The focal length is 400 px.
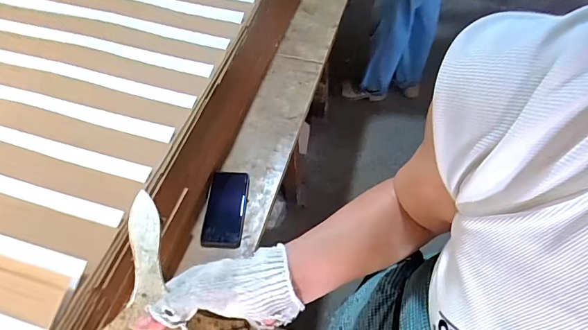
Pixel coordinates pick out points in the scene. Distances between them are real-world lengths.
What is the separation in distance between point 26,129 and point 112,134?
0.476ft

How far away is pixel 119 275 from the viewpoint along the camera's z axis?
0.57 meters

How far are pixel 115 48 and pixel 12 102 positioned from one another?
0.21m

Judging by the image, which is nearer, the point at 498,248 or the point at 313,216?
the point at 498,248

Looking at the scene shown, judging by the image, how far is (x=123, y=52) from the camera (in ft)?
2.64

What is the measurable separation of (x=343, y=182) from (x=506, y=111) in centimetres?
140.5

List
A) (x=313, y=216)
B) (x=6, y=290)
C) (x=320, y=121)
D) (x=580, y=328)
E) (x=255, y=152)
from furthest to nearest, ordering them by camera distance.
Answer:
(x=320, y=121)
(x=313, y=216)
(x=255, y=152)
(x=6, y=290)
(x=580, y=328)

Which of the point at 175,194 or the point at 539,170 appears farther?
the point at 175,194

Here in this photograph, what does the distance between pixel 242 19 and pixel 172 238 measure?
52.6 centimetres

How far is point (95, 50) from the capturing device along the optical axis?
2.684ft

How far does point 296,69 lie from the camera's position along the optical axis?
107.3cm

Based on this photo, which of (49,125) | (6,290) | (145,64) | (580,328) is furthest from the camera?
(145,64)

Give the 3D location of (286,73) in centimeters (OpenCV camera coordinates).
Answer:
(-1.9, -23.9, 105.5)

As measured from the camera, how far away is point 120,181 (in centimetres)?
64.3

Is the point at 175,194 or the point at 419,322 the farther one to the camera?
the point at 175,194

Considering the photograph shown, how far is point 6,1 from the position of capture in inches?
36.08

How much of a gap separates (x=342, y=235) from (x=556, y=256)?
21.6 centimetres

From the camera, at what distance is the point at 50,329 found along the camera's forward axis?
1.670 ft

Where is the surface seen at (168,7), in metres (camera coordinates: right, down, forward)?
(-0.287, -0.358, 0.917)

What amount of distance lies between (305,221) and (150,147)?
37.02 inches

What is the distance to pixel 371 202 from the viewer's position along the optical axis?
43.0 centimetres

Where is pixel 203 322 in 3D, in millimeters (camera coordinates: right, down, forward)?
(-81, 141, 361)

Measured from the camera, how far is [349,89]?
1.91 meters
